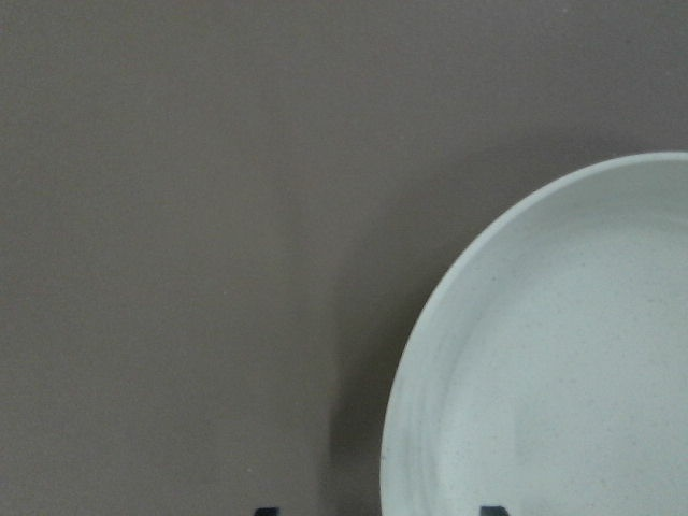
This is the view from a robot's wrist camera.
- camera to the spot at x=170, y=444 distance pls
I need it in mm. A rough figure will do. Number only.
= 175
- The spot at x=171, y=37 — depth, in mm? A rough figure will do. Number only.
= 175
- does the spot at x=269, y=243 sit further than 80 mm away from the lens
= Yes
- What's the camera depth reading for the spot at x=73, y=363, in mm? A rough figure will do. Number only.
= 172
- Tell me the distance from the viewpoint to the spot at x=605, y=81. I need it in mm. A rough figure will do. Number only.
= 190
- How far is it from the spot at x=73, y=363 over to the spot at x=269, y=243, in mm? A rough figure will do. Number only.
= 79
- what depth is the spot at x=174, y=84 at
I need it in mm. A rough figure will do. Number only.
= 175
